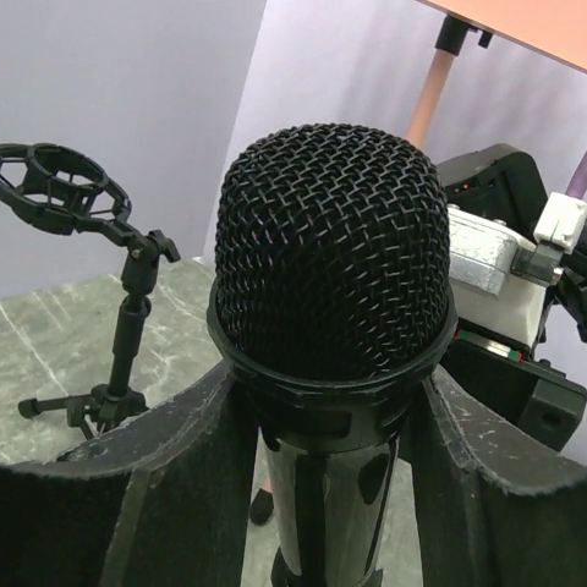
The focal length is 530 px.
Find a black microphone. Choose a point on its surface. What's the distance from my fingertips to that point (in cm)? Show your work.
Where the fingertips would meet: at (339, 359), depth ≈ 14.9 cm
Black microphone: at (330, 312), depth ≈ 8.9 cm
Ahead = object depth - fingertip depth = 8.9 - 14.9 = -6.0 cm
Right of the fingertips ≈ 0.1 cm
Down from the fingertips ≈ -1.5 cm
Distance = sqrt(ahead^2 + right^2 + down^2) = sqrt((-6.0)^2 + 0.1^2 + (-1.5)^2) = 6.2 cm
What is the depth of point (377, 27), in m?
0.73
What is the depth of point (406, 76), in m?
0.73
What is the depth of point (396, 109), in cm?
74.6
